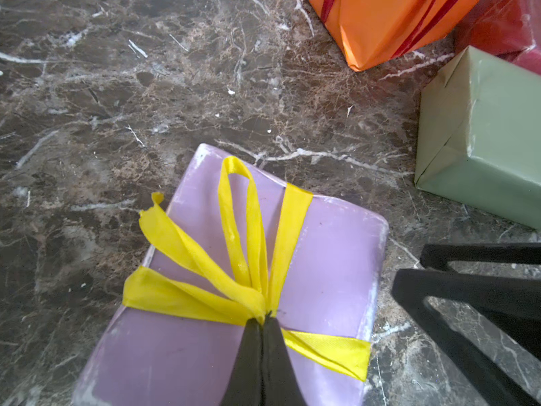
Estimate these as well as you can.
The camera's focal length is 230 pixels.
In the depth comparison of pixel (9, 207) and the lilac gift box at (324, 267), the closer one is the lilac gift box at (324, 267).
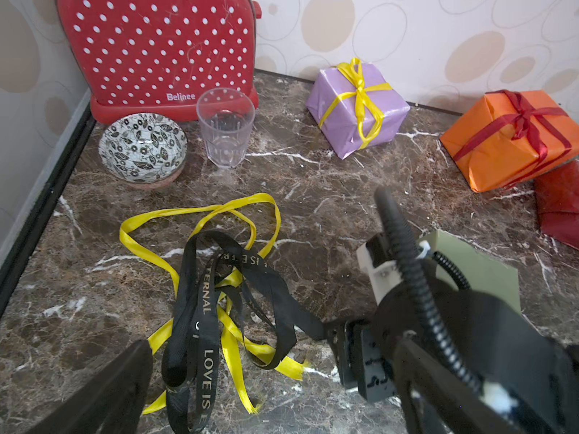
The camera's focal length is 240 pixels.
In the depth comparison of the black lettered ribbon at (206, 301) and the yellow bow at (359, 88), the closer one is the black lettered ribbon.
